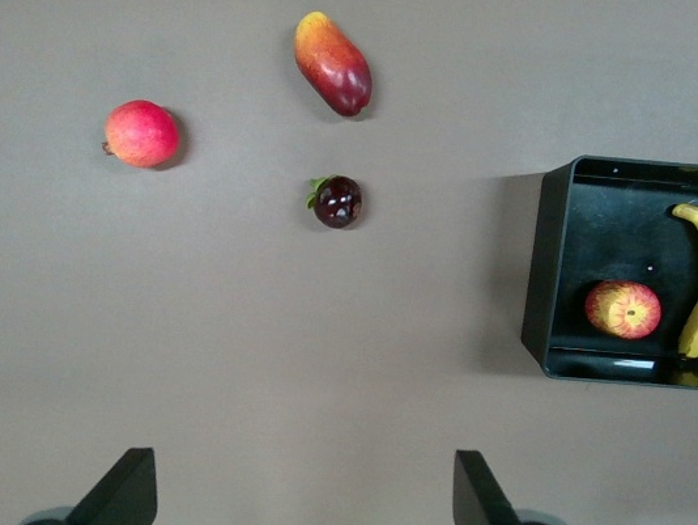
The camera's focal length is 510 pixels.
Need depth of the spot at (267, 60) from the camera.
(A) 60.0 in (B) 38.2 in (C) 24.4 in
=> (C) 24.4 in
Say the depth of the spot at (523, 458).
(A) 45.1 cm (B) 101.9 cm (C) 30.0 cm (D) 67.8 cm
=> (D) 67.8 cm
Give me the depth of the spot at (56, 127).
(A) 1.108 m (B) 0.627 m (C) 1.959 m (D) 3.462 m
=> (B) 0.627 m
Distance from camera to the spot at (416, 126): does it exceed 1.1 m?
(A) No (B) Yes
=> (A) No
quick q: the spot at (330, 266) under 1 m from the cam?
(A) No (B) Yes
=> (B) Yes
